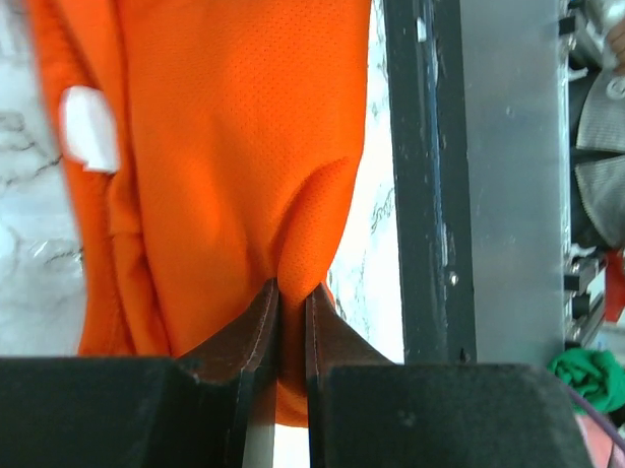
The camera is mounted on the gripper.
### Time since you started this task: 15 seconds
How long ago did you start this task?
15 seconds ago

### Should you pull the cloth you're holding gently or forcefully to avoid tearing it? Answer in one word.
Gently

### How far into the scene is pixel x=141, y=145, counting from the camera?
13.2 cm

### Work out how far the point near x=240, y=145 is from the camera's viewpoint.
12.1 cm

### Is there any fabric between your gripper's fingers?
Yes, there is.

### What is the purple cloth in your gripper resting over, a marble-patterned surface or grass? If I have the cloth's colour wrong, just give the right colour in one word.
Orange

